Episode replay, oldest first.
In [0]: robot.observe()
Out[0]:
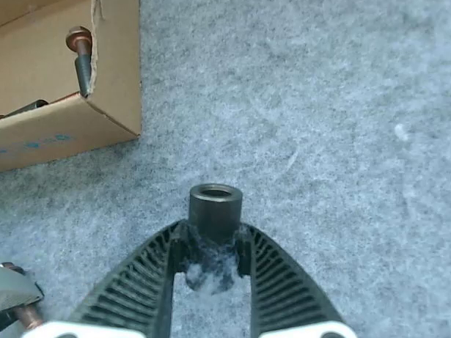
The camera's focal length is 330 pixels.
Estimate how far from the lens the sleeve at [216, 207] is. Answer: Roughly 108 mm.
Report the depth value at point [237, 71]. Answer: It's 200 mm away.
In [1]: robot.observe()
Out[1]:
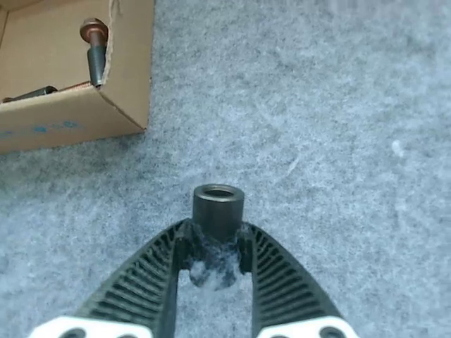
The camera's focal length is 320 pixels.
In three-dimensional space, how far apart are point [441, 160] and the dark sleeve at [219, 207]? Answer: Somewhere around 117 mm.
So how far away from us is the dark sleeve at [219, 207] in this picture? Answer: Somewhere near 108 mm.
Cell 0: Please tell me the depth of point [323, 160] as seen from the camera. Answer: Approximately 167 mm.
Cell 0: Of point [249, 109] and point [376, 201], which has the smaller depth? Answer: That's point [376, 201].
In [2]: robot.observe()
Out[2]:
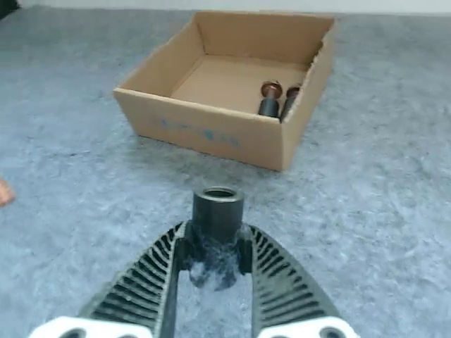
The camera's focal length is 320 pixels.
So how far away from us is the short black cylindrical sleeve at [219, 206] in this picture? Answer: That's 106 mm.
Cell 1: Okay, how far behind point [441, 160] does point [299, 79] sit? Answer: Roughly 35 mm.
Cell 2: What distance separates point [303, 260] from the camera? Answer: I'd say 197 mm.
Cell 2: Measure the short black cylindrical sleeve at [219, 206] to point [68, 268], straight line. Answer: That's roughly 167 mm.
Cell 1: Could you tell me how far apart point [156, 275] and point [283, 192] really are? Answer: ~94 mm
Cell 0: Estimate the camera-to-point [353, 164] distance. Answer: The camera is 162 mm from point [353, 164].
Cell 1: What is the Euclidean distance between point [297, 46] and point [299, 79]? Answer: About 24 mm apart.
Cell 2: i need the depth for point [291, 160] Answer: I'd estimate 252 mm.
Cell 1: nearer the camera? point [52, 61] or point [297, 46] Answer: Point [297, 46] is closest.
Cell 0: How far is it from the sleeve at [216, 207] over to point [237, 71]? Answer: I'd say 118 mm.
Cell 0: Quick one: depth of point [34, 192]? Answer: Its depth is about 230 mm.
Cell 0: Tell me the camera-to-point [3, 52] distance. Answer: The depth is 283 mm.
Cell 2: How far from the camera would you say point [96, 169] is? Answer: I'd say 281 mm.
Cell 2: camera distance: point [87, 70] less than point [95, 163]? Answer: Nope
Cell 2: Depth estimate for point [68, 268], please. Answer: Its depth is about 220 mm.
